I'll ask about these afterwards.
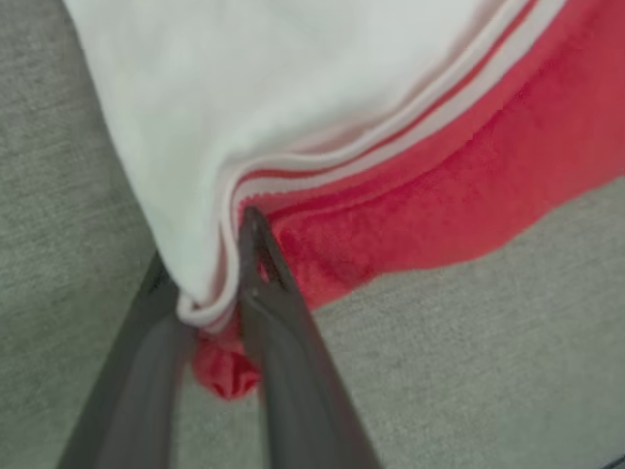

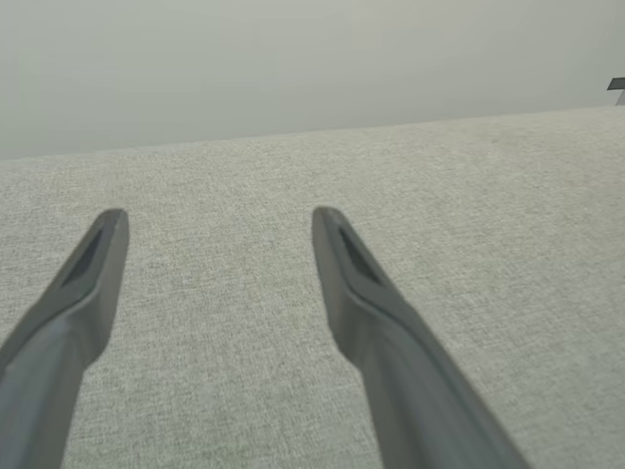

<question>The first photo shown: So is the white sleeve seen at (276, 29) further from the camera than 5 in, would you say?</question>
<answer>No.</answer>
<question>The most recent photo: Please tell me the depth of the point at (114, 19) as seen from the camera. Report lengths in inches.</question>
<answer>17.5 in.</answer>
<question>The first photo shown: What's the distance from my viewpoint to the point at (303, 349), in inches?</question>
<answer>2.9 in.</answer>
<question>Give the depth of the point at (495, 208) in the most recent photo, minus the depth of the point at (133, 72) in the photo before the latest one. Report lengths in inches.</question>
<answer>8.5 in.</answer>
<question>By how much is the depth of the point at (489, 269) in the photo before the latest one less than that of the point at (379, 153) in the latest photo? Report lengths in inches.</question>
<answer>8.4 in.</answer>
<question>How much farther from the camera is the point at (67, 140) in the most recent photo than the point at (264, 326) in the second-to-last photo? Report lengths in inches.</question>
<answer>17.0 in.</answer>
